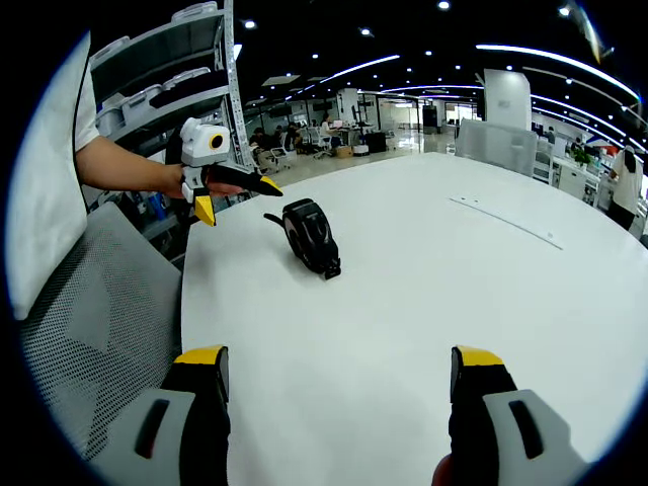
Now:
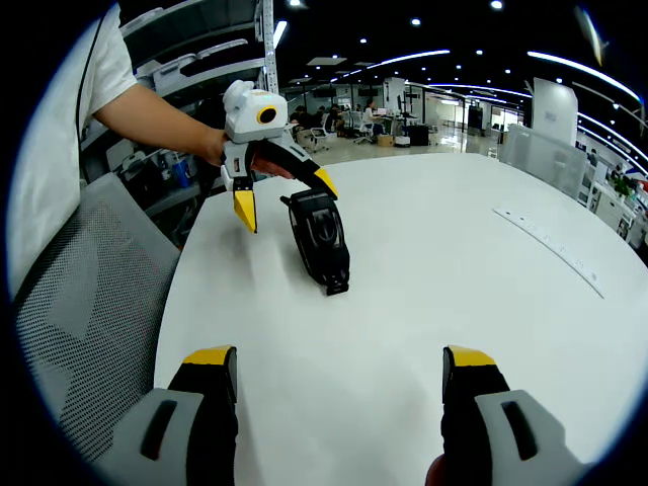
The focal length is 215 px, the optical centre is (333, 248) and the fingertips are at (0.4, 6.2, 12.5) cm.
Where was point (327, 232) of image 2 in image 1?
[320, 229]
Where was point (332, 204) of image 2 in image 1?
[318, 208]
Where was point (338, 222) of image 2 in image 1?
[325, 221]
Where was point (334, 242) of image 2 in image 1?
[324, 238]
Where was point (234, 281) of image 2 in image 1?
[240, 286]
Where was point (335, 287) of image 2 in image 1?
[330, 271]
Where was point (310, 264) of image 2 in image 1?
[308, 257]
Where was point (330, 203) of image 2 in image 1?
[317, 208]
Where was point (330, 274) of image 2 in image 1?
[325, 263]
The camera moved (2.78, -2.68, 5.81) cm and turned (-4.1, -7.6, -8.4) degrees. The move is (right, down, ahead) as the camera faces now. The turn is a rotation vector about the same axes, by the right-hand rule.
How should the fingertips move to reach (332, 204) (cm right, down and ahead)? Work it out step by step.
Match in image 1: (318, 208)
Lens distortion: small
Without the rotation = (318, 208) rotated by (4.1, 7.6, 8.4) degrees = (354, 192)
Shift in x = 354 - 332 = 22 px
Pixels from centre = 354 - 333 = 21 px
Depth = (focal length * move right - pixels from centre * move ahead) / shift = (215 * 2.78 - 21 * 5.81) / 22 = (597.7 - 122.01) / 22 = 475.69 / 22 = 21.6 cm
Right of the camera = (x - centre x) * depth / focal length = (332 - 333) * 21.6 / 215 = -0.1 cm
Down from the camera = (y - centre y) * depth / focal length = (204 - 248) * 21.6 / 215 = -4.4 cm
From the fingertips = (right, down, depth) - fingertips = (-0.1, -4.4, 21.6) - (0.4, 6.2, 12.5) = (-0.5, -10.6, 9.1) cm
Would closing now pinch that exact spot? no
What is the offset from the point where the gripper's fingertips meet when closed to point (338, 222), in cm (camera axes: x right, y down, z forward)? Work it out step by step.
Match in image 1: (325, 221)
Lens distortion: small
Without the rotation = (325, 221) rotated by (4.1, 7.6, 8.4) degrees = (359, 206)
Shift in x = 359 - 338 = 21 px
Pixels from centre = 359 - 333 = 26 px
Depth = (focal length * move right - pixels from centre * move ahead) / shift = (215 * 2.78 - 26 * 5.81) / 21 = (597.7 - 151.06) / 21 = 446.64 / 21 = 21.3 cm
Right of the camera = (x - centre x) * depth / focal length = (338 - 333) * 21.3 / 215 = 0.5 cm
Down from the camera = (y - centre y) * depth / focal length = (222 - 248) * 21.3 / 215 = -2.6 cm
From the fingertips = (right, down, depth) - fingertips = (0.5, -2.6, 21.3) - (0.4, 6.2, 12.5) = (0.1, -8.8, 8.8) cm
Would closing now pinch that exact spot? no
